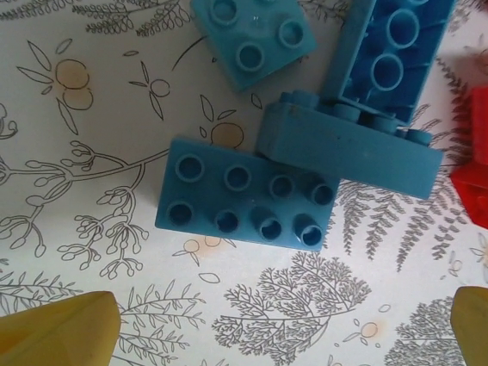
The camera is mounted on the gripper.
<question>If the robot must leave behind whichever item appears nearer the bottom of the photo, which of the blue lego located at [253, 21] or the blue brick located at [222, 193] does it take?</question>
<answer>The blue lego.</answer>
<question>If you crop this photo a little at a time from the bottom edge, which of the blue brick located at [222, 193] or the blue lego located at [253, 21] gets cut off first?</question>
<answer>The blue brick.</answer>
